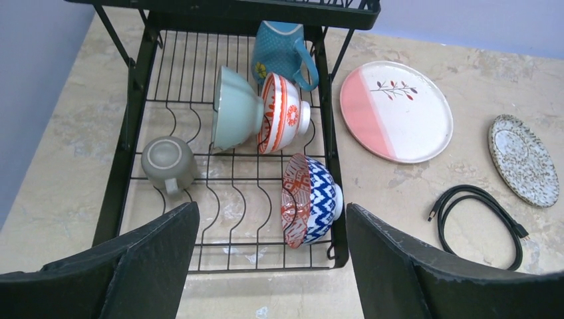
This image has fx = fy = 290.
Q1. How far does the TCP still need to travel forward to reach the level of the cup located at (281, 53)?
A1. About 12.0 in

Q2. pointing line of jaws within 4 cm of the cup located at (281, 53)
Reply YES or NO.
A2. NO

